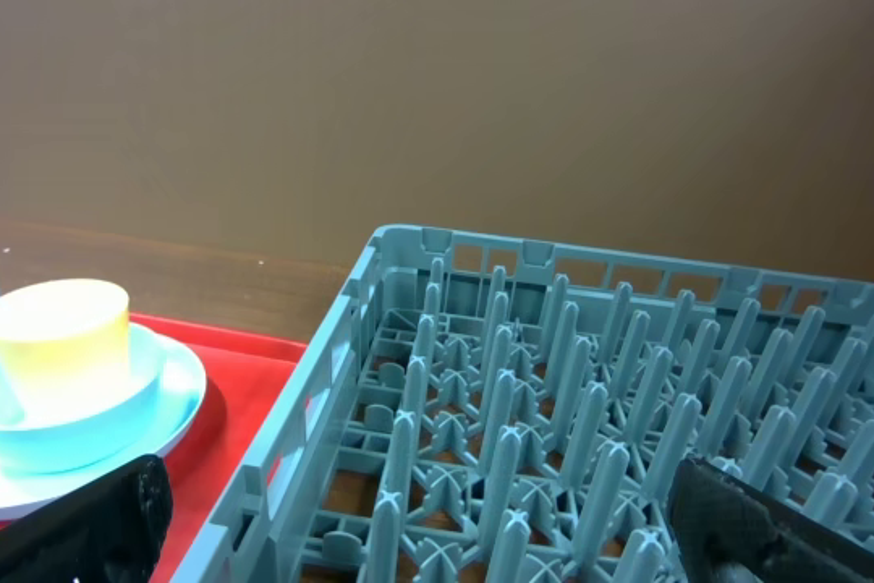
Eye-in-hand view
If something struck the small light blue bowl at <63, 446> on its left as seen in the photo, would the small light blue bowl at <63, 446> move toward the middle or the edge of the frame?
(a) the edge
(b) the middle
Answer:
b
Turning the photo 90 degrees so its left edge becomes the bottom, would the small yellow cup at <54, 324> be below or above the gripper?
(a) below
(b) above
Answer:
a
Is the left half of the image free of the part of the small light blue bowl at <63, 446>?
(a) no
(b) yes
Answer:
a
